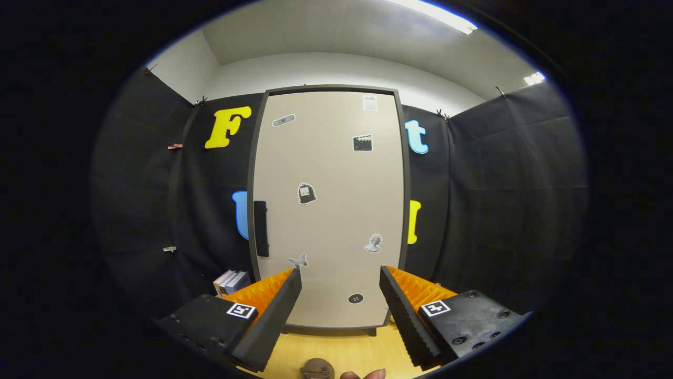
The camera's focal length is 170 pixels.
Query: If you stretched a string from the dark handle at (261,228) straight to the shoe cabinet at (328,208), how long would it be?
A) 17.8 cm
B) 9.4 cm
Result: A
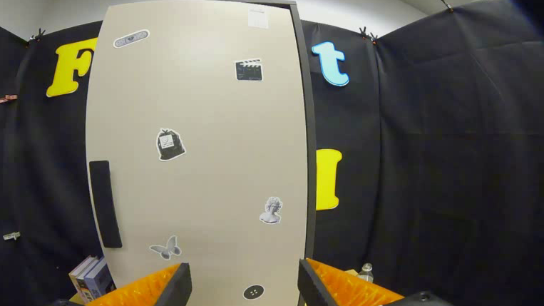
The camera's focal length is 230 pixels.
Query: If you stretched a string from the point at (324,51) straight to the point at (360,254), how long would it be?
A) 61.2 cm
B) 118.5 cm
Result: B
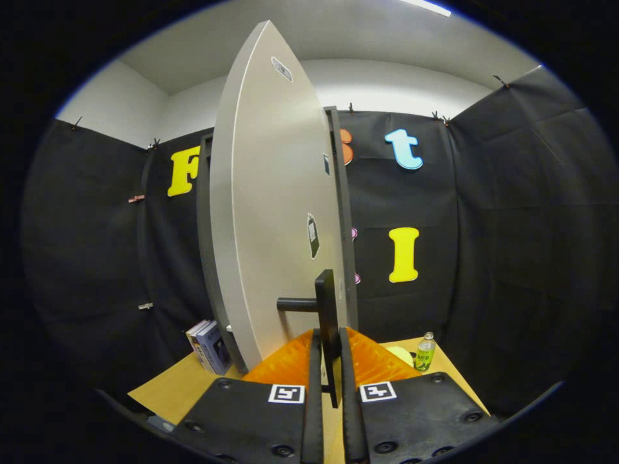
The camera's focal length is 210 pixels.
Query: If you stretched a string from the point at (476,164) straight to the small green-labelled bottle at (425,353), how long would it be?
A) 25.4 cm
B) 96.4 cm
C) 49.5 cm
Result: B
